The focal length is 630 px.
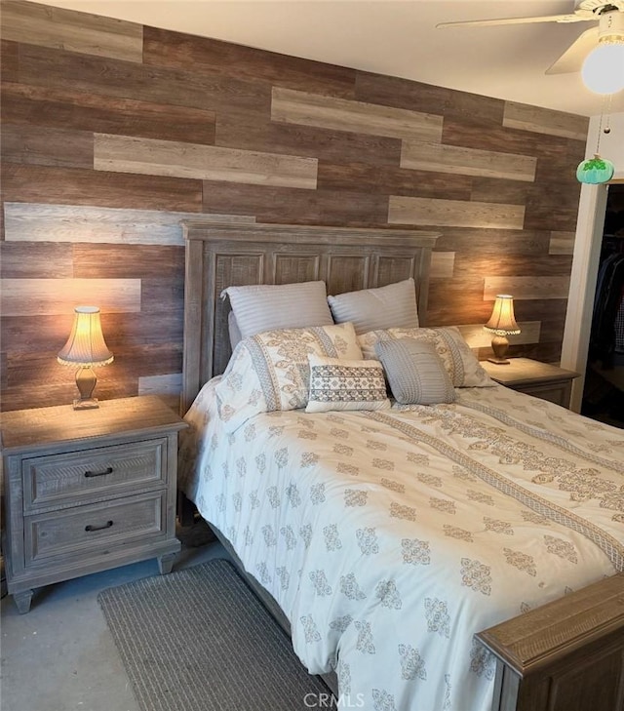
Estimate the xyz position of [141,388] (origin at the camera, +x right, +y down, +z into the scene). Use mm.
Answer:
(-829, 162, 3061)

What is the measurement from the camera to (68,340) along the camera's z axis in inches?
106

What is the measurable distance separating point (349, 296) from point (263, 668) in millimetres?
1821

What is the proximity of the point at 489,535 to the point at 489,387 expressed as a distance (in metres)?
1.71

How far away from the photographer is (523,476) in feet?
7.08

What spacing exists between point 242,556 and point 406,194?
2.29 meters

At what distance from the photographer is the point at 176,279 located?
3049 mm

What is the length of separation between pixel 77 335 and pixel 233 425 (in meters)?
0.76

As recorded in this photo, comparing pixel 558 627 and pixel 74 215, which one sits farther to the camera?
pixel 74 215

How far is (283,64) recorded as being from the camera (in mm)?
3125

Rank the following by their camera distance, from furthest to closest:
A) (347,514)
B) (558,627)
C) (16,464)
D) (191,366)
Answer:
(191,366) → (16,464) → (347,514) → (558,627)

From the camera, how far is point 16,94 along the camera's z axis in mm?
2547

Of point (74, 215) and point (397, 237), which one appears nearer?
point (74, 215)

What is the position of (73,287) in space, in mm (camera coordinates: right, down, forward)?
(-1058, -303, 2787)

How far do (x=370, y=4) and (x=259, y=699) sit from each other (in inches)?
102

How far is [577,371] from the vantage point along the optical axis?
4.64 metres

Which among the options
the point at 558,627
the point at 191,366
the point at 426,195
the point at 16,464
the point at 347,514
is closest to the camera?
the point at 558,627

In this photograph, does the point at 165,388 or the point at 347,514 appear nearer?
the point at 347,514

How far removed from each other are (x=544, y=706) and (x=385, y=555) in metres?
0.51

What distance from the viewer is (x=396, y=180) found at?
3643 millimetres

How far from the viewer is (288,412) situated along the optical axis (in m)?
2.66

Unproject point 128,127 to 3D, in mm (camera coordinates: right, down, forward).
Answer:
(-821, -1019, 2805)

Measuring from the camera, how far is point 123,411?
2.77m
